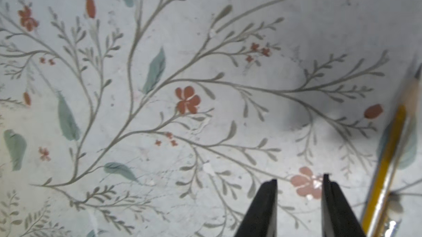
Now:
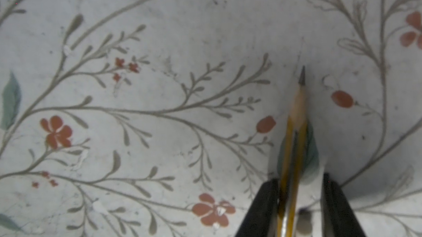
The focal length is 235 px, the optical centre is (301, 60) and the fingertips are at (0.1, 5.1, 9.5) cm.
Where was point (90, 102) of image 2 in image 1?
[222, 77]
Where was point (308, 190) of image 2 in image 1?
[401, 174]
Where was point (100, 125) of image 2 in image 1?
[225, 97]
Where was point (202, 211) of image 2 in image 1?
[299, 182]
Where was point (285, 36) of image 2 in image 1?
[406, 36]
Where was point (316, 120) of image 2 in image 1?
[421, 112]
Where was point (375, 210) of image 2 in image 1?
out of view
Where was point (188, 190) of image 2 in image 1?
[291, 162]
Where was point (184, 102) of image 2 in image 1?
[303, 85]
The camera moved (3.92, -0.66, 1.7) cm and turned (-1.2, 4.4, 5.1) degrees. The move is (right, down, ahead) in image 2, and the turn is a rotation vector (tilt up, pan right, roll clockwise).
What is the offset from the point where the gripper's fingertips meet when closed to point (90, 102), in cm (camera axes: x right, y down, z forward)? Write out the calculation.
Same point in image 1: (222, 77)
Lens distortion: small
With the camera's turn undone = (222, 77) rotated by (1.2, -4.4, -5.1) degrees = (203, 80)
Parallax in x = 203 - 90 = 113 px
Pixels from centre = 203 - 301 = -98 px
Depth = (focal length × move right - pixels from centre × move ahead) / parallax = (235 × 3.92 - (-98) × 1.7) / 113 = (921.2 - (-166.6)) / 113 = 1087.8 / 113 = 9.6 cm
Right of the camera = (x - centre x) × depth / focal length = (90 - 301) × 9.6 / 235 = -8.6 cm
Down from the camera = (y - centre y) × depth / focal length = (102 - 60) × 9.6 / 235 = 1.7 cm
Offset = (right, down, depth) - fingertips = (-8.6, 1.7, 9.6) - (0.1, 5.1, 9.5) = (-8.7, -3.4, 0.1) cm
Would closing now pinch that exact spot? no
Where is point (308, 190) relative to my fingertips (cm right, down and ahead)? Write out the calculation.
Same point in image 1: (401, 174)
Lens distortion: small
With the camera's turn undone = (401, 174) rotated by (1.2, -4.4, -5.1) degrees = (389, 157)
Parallax in x = 389 - 308 = 81 px
Pixels from centre = 389 - 301 = 88 px
Depth = (focal length × move right - pixels from centre × move ahead) / parallax = (235 × 3.92 - 88 × 1.7) / 81 = (921.2 - 149.6) / 81 = 771.6 / 81 = 9.5 cm
Right of the camera ≈ 0.3 cm
Down from the camera ≈ 4.9 cm
Offset = (right, down, depth) - fingertips = (0.3, 4.9, 9.5) - (0.1, 5.1, 9.5) = (0.2, -0.2, 0.0) cm
Would closing now pinch that exact spot? yes
